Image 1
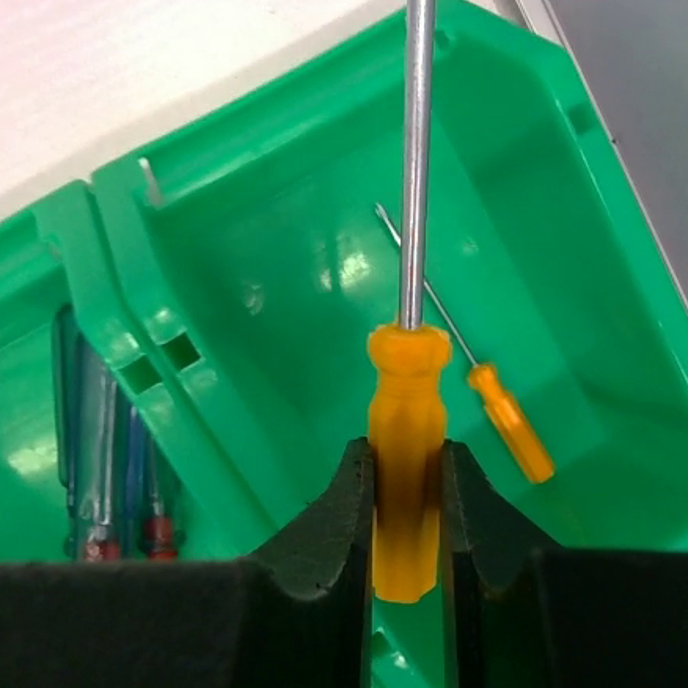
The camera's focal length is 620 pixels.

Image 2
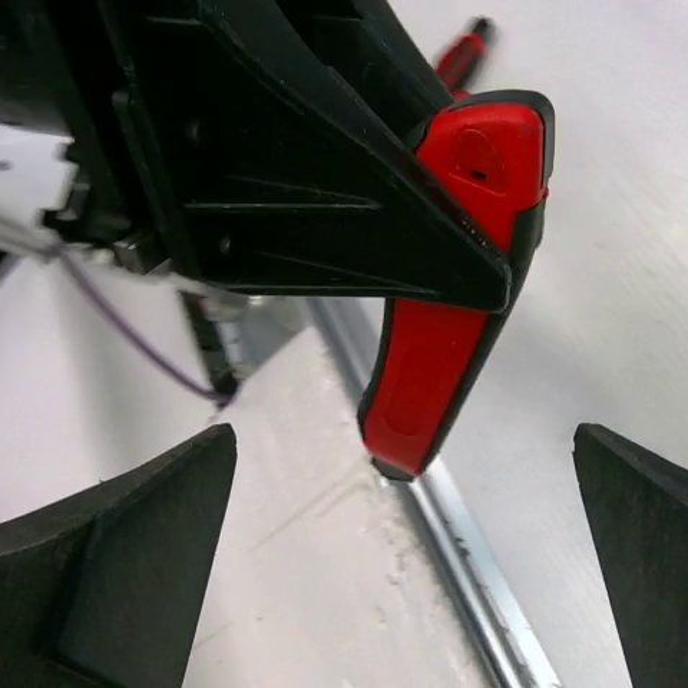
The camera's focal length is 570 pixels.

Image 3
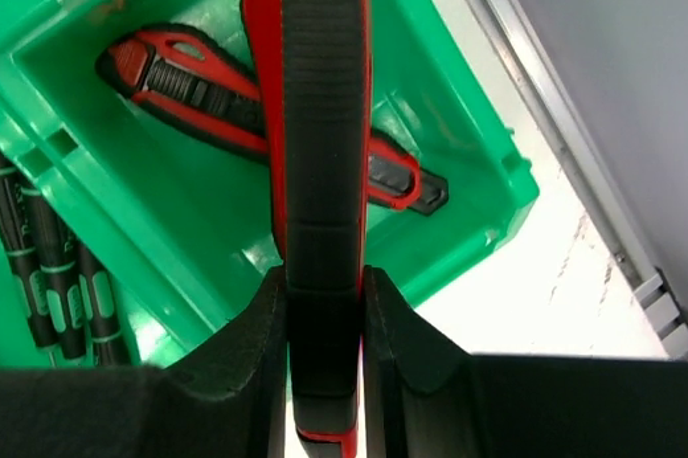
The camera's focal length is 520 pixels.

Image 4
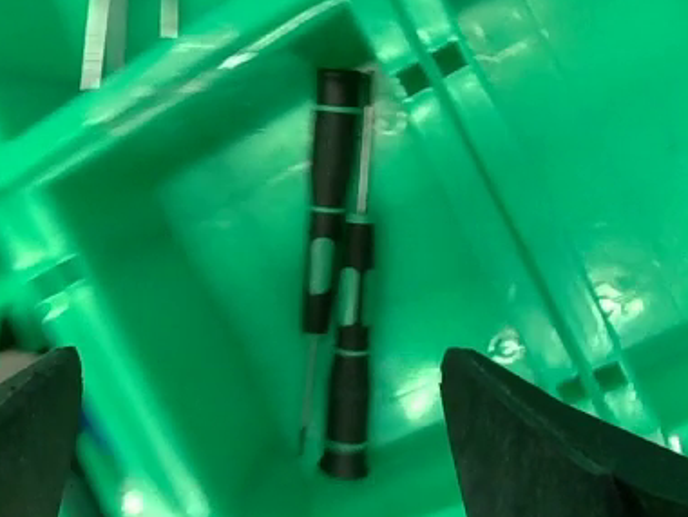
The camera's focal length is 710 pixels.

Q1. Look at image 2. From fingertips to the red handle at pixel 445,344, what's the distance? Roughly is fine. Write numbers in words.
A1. One inch.

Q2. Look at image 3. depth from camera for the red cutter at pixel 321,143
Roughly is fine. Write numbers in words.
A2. Four inches.

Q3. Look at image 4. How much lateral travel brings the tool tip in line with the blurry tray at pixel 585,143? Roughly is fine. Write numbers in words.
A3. Right by four inches.

